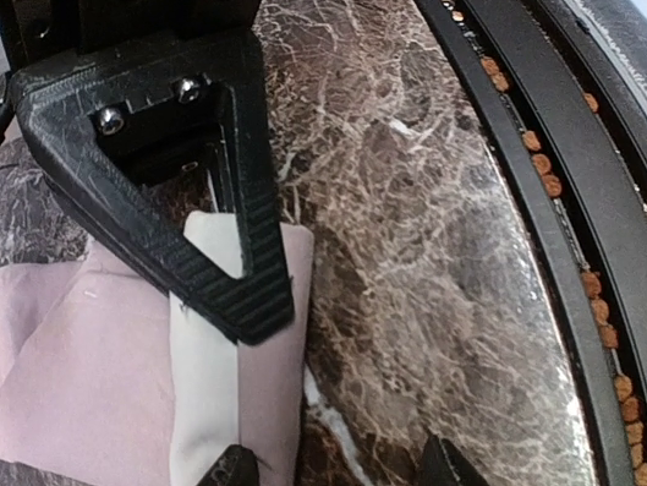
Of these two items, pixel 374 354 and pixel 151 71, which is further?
pixel 374 354

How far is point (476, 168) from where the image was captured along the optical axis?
127 millimetres

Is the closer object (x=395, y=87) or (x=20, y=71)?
(x=20, y=71)

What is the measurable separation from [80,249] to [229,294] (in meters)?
0.118

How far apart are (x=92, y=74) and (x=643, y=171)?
16.4 cm

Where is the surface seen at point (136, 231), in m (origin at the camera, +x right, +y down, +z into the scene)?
(-0.042, -0.002, 0.088)

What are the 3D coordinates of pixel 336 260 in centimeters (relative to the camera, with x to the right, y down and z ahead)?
(0.4, 0.5, 13.3)

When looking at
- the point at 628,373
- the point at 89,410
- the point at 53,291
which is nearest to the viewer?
the point at 628,373

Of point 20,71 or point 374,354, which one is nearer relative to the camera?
point 20,71

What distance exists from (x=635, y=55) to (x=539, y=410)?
0.427 ft

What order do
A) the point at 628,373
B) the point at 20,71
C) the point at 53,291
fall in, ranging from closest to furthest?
the point at 20,71 → the point at 628,373 → the point at 53,291

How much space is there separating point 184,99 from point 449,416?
0.363 feet

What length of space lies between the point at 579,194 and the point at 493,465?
0.085m

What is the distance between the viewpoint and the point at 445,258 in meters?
0.122

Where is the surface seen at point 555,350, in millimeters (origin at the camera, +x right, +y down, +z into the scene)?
(66, 31, 104)

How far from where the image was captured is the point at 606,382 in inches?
3.78

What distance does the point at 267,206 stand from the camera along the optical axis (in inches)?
4.13

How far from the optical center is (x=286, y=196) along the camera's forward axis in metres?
0.145

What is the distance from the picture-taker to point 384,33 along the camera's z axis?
0.509ft

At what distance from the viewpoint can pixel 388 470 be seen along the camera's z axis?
10.8 centimetres

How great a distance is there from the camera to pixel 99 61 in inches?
3.38

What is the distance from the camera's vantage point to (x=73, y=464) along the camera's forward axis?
0.400ft

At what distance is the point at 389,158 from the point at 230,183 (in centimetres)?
5.6
